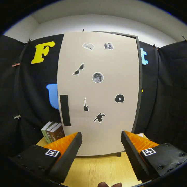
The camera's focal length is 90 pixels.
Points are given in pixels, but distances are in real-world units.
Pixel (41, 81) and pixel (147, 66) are 1044 millimeters apart.
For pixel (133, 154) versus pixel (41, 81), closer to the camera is pixel (133, 154).
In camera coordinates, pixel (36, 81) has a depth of 682 millimeters.
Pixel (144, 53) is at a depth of 674 millimeters.
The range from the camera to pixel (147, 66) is 707 millimeters.
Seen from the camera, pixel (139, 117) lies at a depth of 811 millimeters.
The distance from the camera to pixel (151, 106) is 783 millimeters.
